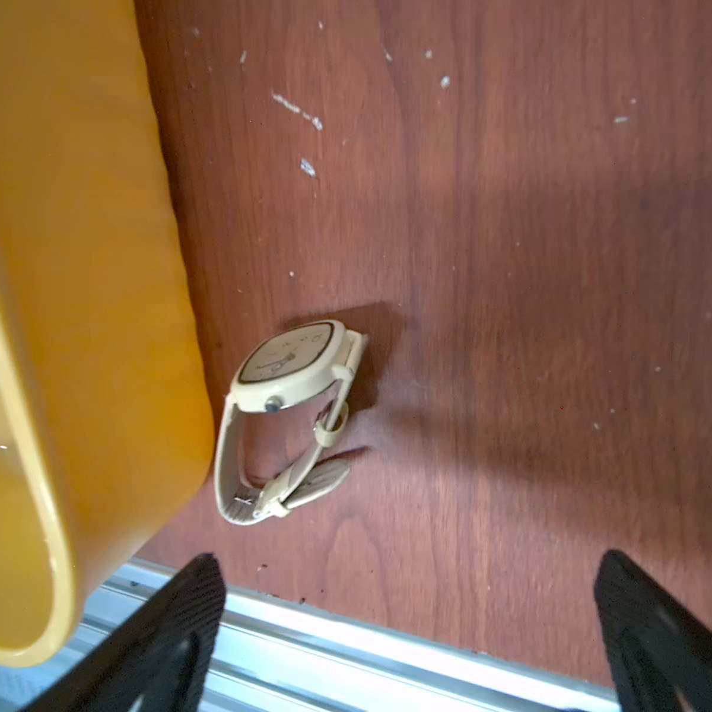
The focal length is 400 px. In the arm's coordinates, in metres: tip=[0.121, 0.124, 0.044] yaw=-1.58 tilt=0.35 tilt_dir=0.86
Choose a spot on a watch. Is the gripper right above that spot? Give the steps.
Watch: at (310, 357)
Spot straight below the gripper: (446, 485)
Error right in the image ≈ -0.035 m
Error up in the image ≈ 0.044 m
Image right, in the arm's axes = (cos(yaw), sin(yaw)) = (cos(-1.58), sin(-1.58)) = (-0.009, -1.000)
Image up, in the arm's axes = (-sin(yaw), cos(yaw)) = (1.000, -0.009)
Move = error right * image right + error up * image up = -0.035 * (-0.009, -1.000) + 0.044 * (1.000, -0.009) = (0.044, 0.035) m
New position = tip + move = (0.121, 0.124) + (0.044, 0.035) = (0.165, 0.159) m
Length of the move = sqrt(0.044^2 + 0.035^2) = 0.056 m
Lined up (within 0.02 m)? 0.056 >= 0.02, so no
